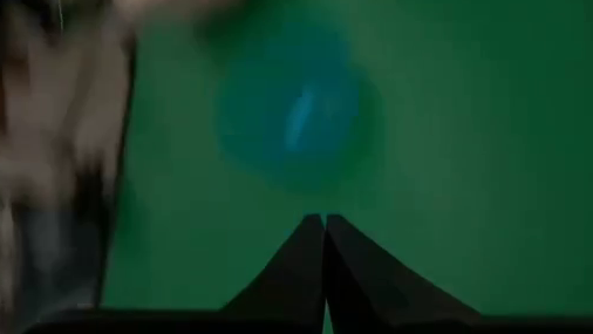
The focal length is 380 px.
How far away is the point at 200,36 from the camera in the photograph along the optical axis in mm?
433

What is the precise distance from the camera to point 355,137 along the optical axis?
0.28 metres

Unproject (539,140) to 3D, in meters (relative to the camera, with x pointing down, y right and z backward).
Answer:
(-0.015, 0.138, -0.218)

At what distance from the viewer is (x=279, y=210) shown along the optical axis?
29.1 cm

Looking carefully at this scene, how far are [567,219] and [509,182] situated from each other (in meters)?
0.03

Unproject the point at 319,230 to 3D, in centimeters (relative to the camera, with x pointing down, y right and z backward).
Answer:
(1.5, 0.5, -9.0)

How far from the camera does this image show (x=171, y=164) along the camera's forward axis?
37.8 centimetres

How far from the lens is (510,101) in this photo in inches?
9.20

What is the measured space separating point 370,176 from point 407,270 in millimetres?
198

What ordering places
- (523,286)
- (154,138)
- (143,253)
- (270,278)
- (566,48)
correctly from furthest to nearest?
1. (154,138)
2. (143,253)
3. (566,48)
4. (523,286)
5. (270,278)

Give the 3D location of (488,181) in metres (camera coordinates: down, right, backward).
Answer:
(0.008, 0.111, -0.224)

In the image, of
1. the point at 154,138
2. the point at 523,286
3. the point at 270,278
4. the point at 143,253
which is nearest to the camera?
the point at 270,278

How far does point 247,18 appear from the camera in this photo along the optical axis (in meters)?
0.40

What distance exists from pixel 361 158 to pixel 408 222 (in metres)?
0.06

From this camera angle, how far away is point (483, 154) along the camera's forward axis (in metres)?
0.23

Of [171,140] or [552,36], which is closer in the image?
[552,36]

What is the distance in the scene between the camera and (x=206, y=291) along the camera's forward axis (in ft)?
0.98

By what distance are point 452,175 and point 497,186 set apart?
25 mm

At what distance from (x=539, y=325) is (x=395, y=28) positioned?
0.968ft

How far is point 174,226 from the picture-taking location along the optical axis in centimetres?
34.4

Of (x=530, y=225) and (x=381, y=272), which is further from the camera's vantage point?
(x=530, y=225)

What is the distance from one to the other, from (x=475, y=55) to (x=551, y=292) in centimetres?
15.1

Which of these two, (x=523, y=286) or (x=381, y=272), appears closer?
(x=381, y=272)
